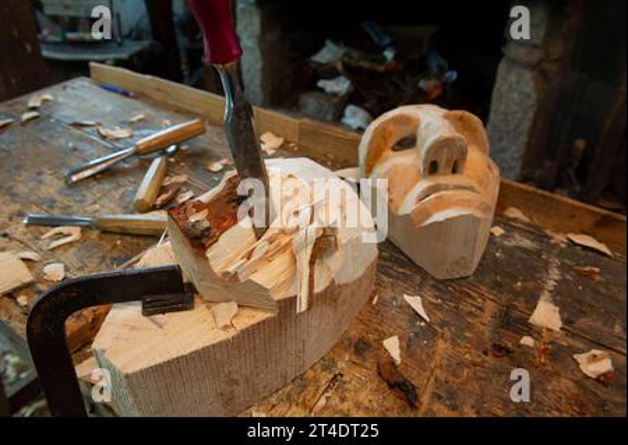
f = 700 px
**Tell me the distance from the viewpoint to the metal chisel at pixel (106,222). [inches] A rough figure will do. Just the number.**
39

